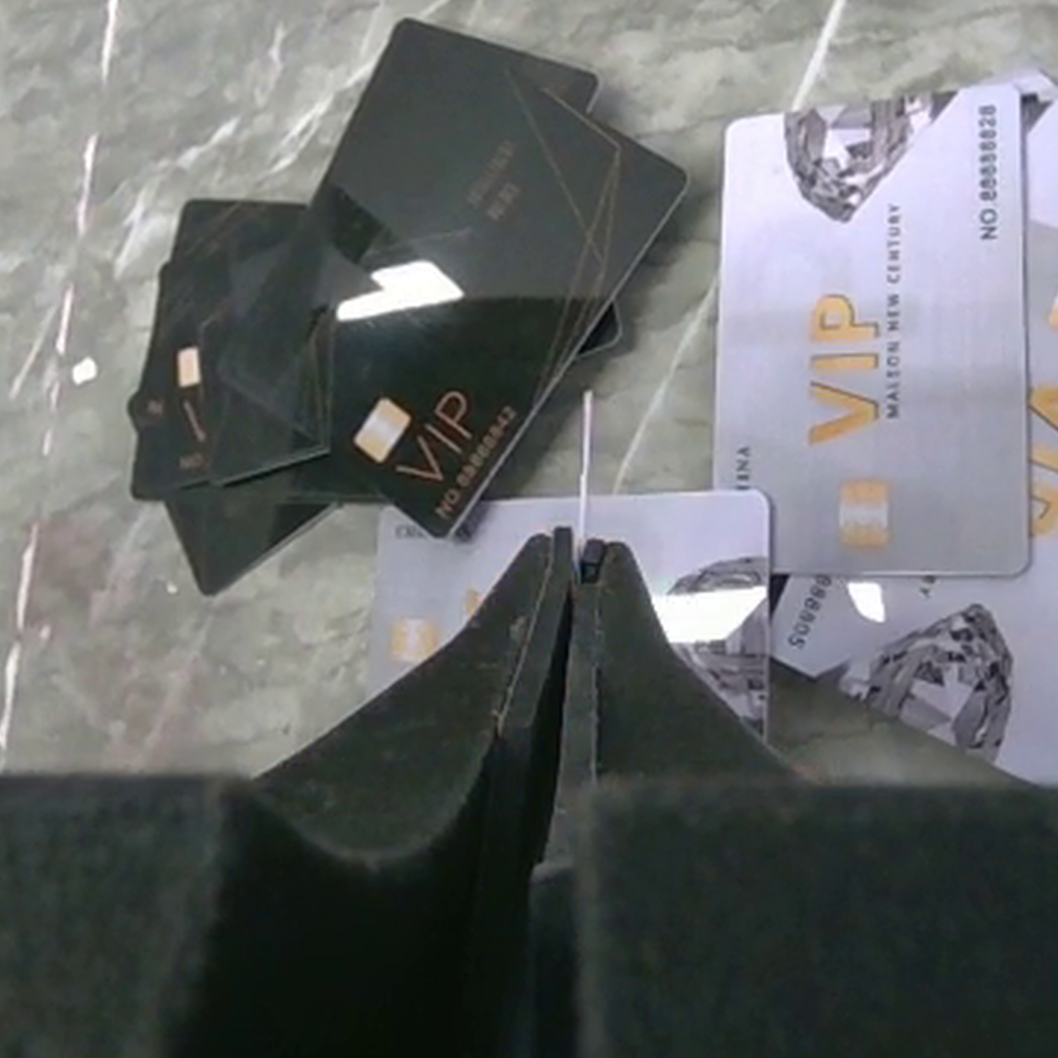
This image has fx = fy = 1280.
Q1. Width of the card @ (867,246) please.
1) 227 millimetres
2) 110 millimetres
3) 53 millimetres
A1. 3

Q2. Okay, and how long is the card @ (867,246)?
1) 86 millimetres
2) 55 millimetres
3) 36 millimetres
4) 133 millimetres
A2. 1

